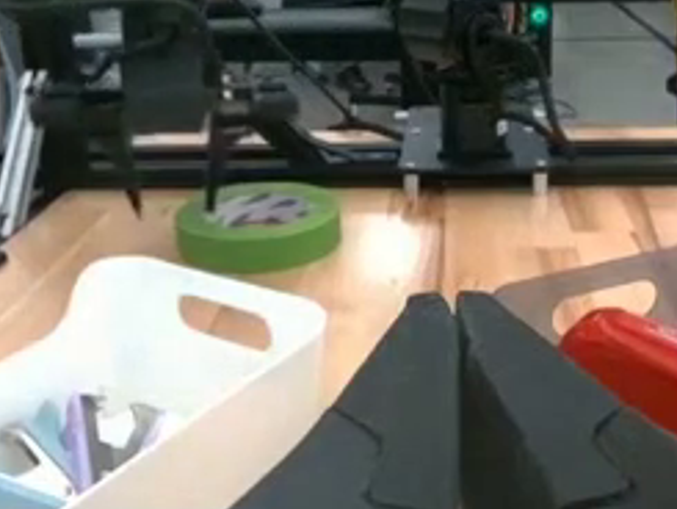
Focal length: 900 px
- Point [498, 468] is how far from the camera? Answer in centimetres. Digits only.
= 8.1
- Give the depth of point [161, 175] relative to the camera. Answer in centimetres. Digits only.
= 79.6
- Does the camera see point [589, 363] at a greater distance than point [595, 230]? Return a boolean.
= False
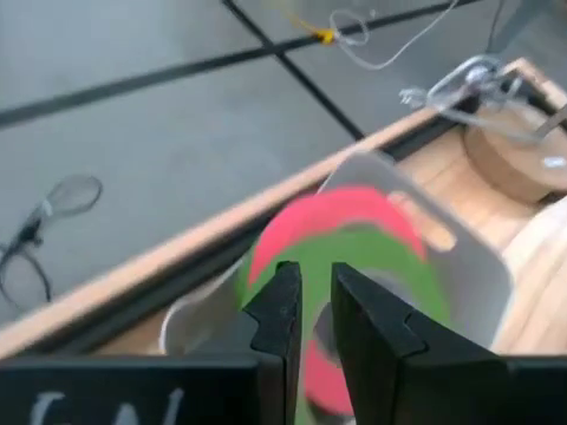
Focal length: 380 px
- Point [540, 36] is how far from the camera? Answer in centimetres. Digits only.
= 283.9
- Give the depth of point [206, 214] relative to the camera. Answer in centimetres. Digits only.
= 127.1
- Does the camera see point [548, 370] at a greater distance than point [62, 104]? Return a boolean.
= False
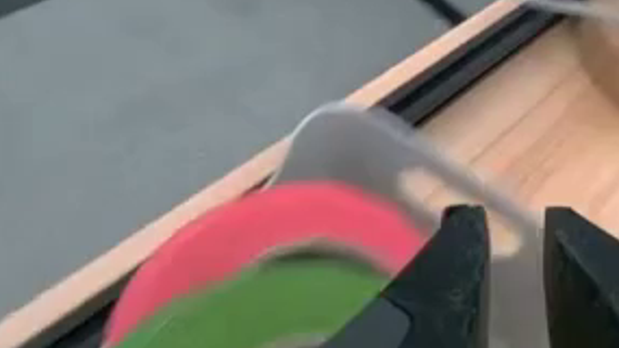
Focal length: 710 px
- Point [33, 290] is how far from the camera? Answer in centimetres. Digits only.
= 121.5
- Give the depth of point [83, 51] relative to the camera. Answer in centimetres. Digits only.
= 150.2
- Does the camera see point [7, 294] at a greater distance than point [559, 172]? Return a boolean.
= True
